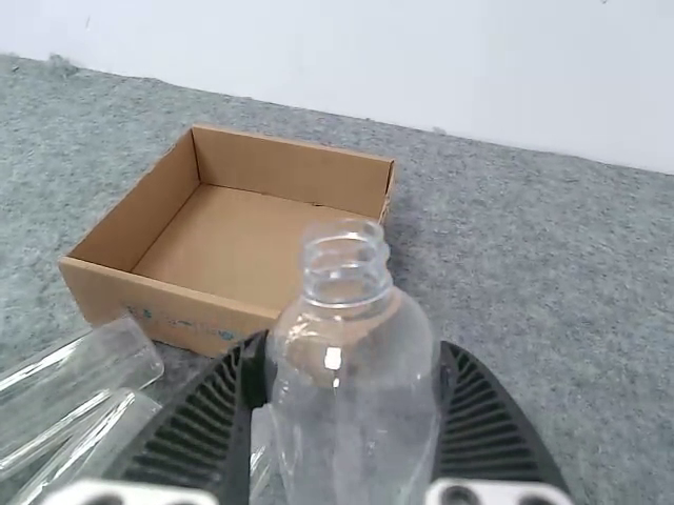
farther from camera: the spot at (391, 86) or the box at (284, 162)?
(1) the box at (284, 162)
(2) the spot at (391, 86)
2
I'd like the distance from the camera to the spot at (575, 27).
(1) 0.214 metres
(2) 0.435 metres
2
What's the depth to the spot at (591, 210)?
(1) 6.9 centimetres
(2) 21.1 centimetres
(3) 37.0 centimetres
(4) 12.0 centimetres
3
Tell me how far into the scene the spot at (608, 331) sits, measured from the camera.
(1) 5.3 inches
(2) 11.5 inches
2
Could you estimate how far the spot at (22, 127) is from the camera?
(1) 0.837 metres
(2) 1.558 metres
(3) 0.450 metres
3
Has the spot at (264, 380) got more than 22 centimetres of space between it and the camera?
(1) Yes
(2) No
2
